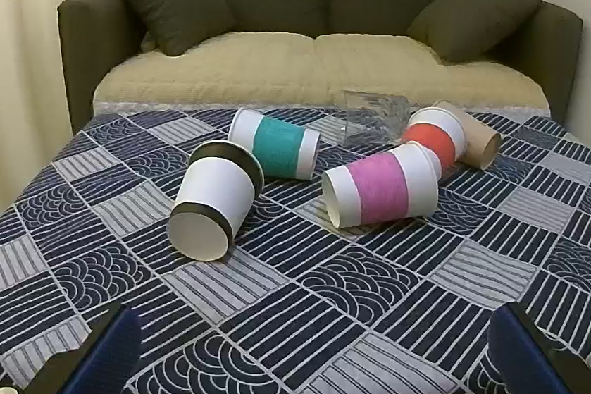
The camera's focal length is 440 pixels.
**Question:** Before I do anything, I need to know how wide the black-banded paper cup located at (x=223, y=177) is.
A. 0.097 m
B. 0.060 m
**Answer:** B

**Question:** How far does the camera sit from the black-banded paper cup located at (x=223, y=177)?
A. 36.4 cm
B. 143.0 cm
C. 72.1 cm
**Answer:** A

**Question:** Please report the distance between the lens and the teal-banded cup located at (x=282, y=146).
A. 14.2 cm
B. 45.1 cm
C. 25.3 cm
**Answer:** B

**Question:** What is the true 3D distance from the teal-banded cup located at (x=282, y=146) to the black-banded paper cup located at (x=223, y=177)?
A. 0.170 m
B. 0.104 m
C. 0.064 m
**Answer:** B

